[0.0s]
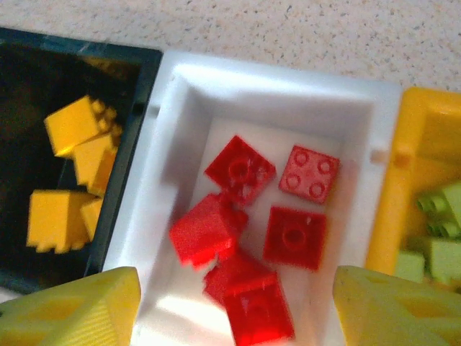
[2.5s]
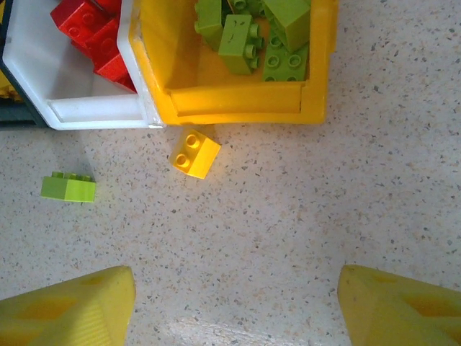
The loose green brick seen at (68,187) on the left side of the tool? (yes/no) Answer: yes
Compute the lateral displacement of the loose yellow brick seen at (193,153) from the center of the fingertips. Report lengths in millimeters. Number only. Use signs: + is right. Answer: -29
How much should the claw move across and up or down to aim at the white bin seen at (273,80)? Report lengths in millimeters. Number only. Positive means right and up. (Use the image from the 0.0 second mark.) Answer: (+19, +53)
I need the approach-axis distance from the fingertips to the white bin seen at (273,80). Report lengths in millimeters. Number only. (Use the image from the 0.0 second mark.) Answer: 77
